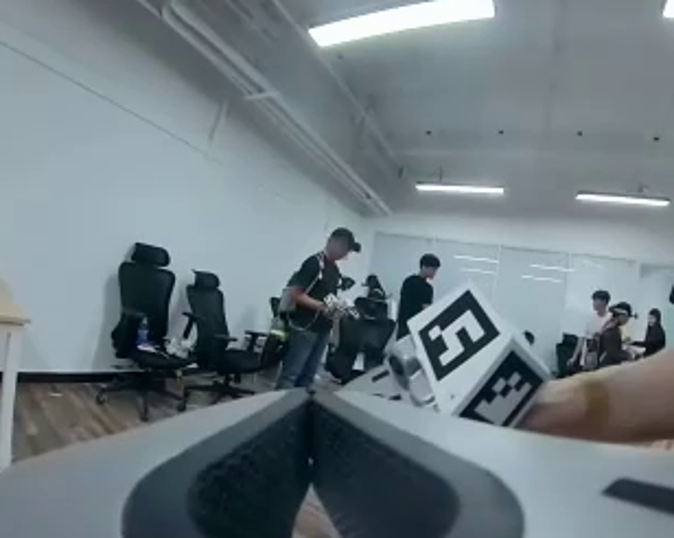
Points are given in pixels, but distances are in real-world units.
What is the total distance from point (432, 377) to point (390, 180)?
6.265m

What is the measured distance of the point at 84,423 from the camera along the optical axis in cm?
162.6

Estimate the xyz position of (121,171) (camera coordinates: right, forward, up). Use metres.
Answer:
(-1.642, 2.138, 0.725)

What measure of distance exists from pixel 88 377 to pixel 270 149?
9.704 ft

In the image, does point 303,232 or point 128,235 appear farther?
point 303,232

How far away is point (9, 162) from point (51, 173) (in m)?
0.290

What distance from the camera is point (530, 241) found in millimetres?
4880

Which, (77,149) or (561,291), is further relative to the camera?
(561,291)

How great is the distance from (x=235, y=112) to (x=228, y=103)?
120mm

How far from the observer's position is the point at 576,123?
11.618 ft

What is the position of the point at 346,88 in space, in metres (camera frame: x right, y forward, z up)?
(0.120, 2.852, 1.700)

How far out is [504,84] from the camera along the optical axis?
10.497 ft

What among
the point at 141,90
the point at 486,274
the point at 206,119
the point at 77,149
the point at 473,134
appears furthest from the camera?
the point at 486,274

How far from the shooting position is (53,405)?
1.637 meters

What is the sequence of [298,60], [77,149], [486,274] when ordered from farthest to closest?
[486,274] > [298,60] > [77,149]

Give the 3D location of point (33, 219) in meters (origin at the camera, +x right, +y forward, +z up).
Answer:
(-1.977, 1.637, 0.278)

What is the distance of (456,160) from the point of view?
5386 mm

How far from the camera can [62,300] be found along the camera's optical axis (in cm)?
190.3

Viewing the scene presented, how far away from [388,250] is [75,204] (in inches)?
193.77

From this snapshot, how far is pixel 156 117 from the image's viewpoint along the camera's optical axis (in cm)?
228.8

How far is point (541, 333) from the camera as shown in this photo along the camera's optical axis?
453.1cm

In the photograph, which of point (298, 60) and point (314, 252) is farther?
point (314, 252)

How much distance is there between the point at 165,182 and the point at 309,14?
213.8 centimetres
